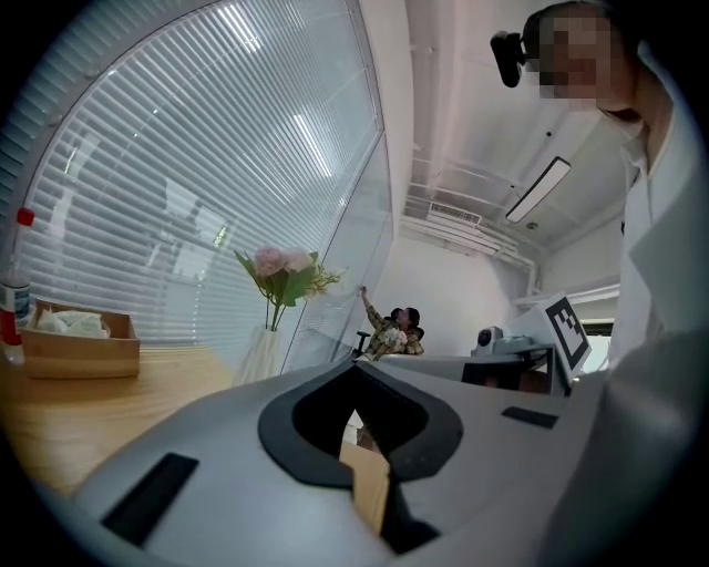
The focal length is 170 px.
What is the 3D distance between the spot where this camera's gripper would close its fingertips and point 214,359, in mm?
513

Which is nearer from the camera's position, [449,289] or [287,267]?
[287,267]

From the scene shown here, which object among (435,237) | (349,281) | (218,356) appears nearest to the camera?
(218,356)

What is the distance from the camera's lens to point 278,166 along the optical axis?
0.479 meters

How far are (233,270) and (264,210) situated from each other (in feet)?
0.734

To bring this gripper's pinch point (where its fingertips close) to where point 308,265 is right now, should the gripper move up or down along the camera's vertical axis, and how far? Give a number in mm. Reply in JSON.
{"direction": "up", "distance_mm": 75}

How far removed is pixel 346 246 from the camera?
120.3 cm

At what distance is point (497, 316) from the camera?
100.85 inches

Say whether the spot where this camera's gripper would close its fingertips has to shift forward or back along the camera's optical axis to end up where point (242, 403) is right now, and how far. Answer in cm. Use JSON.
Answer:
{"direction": "back", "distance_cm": 5.3}

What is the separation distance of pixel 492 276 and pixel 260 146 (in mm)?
3871

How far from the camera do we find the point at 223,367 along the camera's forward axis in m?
0.368

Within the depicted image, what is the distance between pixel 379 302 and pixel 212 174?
2880 millimetres

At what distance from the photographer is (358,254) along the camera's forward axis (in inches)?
58.91

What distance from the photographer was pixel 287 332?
2.800 ft

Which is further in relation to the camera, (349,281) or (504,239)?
(504,239)

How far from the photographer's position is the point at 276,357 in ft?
0.718

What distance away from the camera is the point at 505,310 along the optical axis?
8.373 ft

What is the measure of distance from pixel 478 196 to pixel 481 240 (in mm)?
783

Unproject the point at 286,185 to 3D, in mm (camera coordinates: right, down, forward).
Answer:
(-248, -357, 547)

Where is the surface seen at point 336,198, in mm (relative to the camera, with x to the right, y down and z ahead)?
(-98, -471, 889)

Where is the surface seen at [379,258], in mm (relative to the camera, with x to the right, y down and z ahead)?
(376, -338, 2396)

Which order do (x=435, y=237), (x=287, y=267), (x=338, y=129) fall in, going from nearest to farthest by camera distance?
(x=287, y=267) → (x=338, y=129) → (x=435, y=237)

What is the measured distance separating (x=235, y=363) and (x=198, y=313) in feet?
0.982

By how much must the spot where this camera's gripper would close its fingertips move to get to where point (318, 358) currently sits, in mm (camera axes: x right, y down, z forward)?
(-321, 632, 1295)

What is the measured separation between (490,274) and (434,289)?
1255mm

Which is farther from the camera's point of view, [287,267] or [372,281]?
[372,281]

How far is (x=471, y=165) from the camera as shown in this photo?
189.5cm
